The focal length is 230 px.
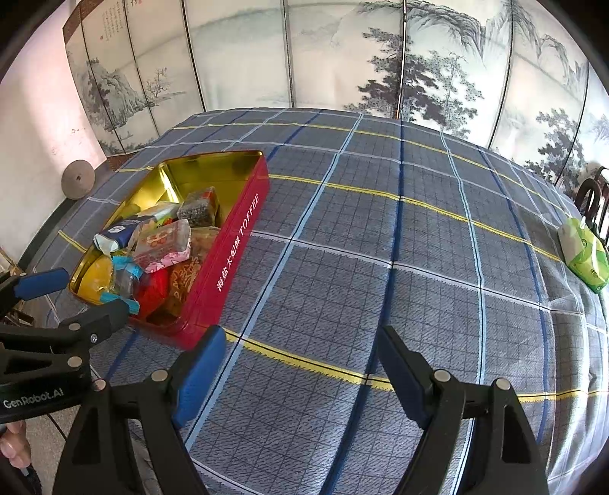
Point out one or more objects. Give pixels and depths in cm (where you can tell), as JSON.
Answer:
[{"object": "tin", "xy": [228, 263], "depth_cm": 19.6}, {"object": "painted folding screen", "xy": [342, 56]}, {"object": "green-and-white tissue pack", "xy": [582, 253]}]

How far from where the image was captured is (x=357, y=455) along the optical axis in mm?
113

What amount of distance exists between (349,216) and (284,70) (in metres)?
0.984

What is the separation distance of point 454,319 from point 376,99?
0.967m

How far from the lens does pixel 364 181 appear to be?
0.964ft

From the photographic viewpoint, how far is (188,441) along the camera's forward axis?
0.120 meters

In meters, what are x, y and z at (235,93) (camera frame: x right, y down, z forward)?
(-0.325, -0.854, 0.913)

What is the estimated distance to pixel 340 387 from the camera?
14.7 centimetres

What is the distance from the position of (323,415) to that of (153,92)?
5.490 feet

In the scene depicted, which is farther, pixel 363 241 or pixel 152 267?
pixel 363 241

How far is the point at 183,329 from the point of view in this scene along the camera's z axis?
13.6cm

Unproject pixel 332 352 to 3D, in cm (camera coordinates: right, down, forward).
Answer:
(2.4, 6.6, 16.4)

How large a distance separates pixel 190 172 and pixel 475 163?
0.531 meters

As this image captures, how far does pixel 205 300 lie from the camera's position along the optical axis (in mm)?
161

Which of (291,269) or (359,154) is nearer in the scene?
(291,269)

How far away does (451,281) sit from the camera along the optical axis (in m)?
0.194

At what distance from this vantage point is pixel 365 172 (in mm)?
310

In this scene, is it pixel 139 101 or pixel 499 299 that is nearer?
pixel 499 299
